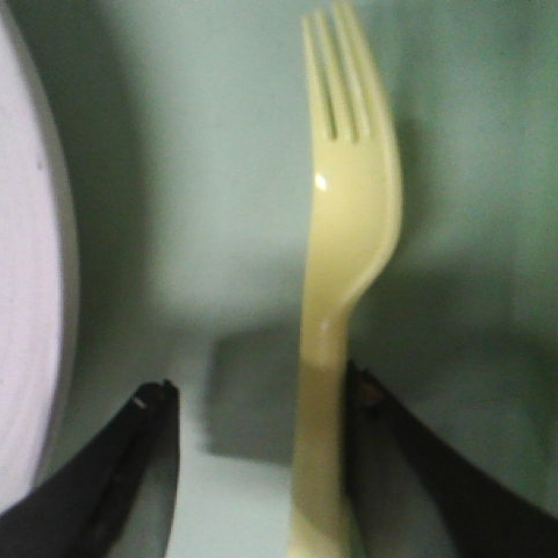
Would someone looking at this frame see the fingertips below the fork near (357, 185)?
yes
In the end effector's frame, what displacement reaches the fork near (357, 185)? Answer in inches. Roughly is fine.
1 in right, then 2 in up, then 1 in forward
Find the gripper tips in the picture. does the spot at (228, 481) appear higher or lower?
lower
